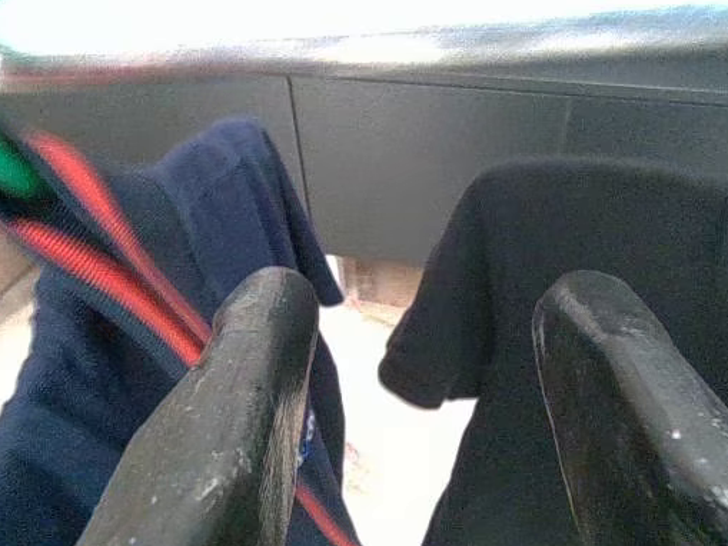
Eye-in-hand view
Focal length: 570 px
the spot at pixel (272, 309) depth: 0.084 meters
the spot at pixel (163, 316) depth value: 0.156 meters
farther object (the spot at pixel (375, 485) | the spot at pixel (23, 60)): The spot at pixel (375, 485)
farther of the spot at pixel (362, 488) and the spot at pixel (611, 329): The spot at pixel (362, 488)
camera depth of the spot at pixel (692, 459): 0.056 meters
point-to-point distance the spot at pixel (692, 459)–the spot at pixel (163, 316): 0.133 meters
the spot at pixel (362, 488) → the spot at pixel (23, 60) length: 0.882 meters
